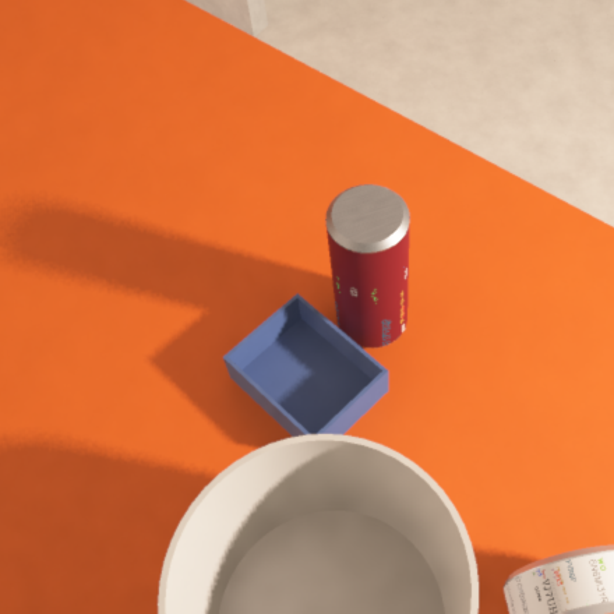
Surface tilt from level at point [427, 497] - 87°
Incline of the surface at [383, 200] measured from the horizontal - 0°
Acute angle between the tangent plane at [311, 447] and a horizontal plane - 86°
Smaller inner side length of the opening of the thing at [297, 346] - 6.6 cm
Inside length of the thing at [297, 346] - 8.6 cm
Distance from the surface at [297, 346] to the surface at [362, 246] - 14.0 cm
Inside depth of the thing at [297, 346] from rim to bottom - 3.0 cm
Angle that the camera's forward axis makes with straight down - 31°
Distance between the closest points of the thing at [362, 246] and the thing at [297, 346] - 0.8 cm
